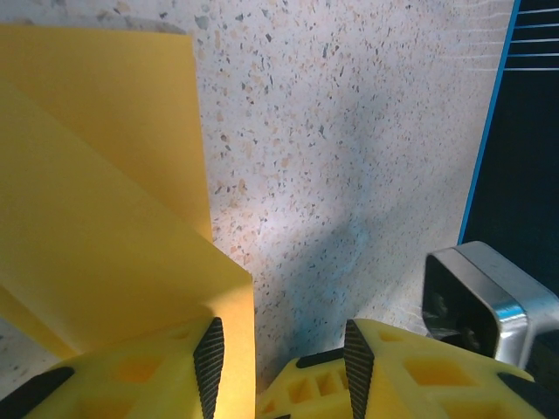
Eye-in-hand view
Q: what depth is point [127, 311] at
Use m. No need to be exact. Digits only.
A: 0.07
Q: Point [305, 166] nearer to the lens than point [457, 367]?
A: no
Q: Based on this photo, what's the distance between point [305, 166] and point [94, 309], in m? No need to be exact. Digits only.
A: 0.10
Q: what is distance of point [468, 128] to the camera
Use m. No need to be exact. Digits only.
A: 0.38
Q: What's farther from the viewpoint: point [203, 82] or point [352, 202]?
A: point [352, 202]
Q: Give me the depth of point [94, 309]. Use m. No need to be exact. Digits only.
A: 0.07
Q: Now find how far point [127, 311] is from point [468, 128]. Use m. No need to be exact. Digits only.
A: 0.41
